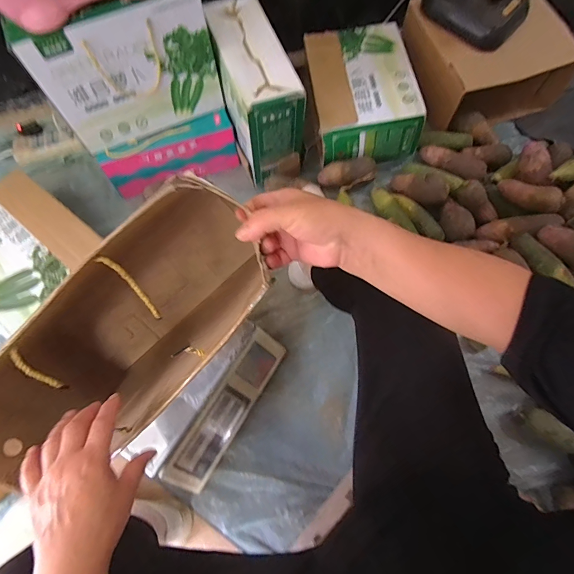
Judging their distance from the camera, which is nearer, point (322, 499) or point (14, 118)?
point (322, 499)

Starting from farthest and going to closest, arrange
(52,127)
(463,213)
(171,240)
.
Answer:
1. (52,127)
2. (463,213)
3. (171,240)

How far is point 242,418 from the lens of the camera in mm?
758

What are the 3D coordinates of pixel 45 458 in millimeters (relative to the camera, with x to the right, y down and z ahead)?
(-224, 160, 330)

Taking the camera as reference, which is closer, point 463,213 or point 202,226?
point 202,226

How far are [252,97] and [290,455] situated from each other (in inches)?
30.12

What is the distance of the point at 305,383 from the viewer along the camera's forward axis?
2.621ft

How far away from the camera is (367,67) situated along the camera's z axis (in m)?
0.944

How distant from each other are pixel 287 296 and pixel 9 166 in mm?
889

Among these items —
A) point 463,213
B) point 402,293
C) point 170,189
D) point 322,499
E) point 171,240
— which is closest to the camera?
point 170,189

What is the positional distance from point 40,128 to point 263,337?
0.911 meters

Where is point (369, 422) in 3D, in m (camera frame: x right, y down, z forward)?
(0.117, 0.193, 0.505)

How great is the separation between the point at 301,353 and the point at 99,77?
0.725m

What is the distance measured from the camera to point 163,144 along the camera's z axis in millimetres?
923

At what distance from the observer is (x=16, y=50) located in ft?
2.092

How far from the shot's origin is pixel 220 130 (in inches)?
35.48

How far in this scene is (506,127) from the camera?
41.88 inches

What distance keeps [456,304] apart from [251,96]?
65.8 cm

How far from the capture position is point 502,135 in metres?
1.063

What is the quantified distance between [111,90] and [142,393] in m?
0.655

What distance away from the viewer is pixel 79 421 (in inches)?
14.04

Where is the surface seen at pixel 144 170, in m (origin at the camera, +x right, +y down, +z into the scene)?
(-0.363, -0.298, 0.906)

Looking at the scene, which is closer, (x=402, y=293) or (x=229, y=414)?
(x=402, y=293)
